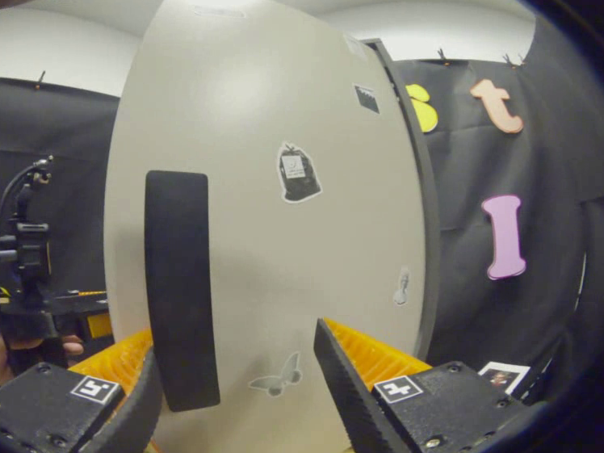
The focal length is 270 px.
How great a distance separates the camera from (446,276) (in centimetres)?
63.1

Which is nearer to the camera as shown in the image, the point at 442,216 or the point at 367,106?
the point at 367,106

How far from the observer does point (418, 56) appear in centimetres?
71.1

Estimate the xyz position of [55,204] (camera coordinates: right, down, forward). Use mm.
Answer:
(-912, -95, 633)

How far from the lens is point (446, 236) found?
652mm

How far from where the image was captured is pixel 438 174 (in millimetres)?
684

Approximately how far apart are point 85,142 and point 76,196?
0.28m

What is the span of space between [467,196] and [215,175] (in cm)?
72.8

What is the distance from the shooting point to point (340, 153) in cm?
22.4

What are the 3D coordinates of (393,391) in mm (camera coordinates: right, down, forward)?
(39, 69, 75)

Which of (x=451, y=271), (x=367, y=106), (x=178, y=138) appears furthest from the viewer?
(x=451, y=271)

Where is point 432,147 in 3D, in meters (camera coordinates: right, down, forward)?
(0.418, -0.269, 0.697)

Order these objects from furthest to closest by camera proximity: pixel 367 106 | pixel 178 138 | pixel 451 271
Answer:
1. pixel 451 271
2. pixel 367 106
3. pixel 178 138

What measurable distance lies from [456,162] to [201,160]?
0.76 meters

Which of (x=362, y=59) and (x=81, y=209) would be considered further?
(x=81, y=209)

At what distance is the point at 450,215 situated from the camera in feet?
2.15

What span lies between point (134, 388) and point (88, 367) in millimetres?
26

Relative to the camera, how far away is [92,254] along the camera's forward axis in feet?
2.21

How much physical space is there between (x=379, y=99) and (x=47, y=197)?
3.649ft

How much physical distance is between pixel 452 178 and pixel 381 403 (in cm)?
76.0

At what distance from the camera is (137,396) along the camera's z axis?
0.07 meters

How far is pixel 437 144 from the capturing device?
690mm
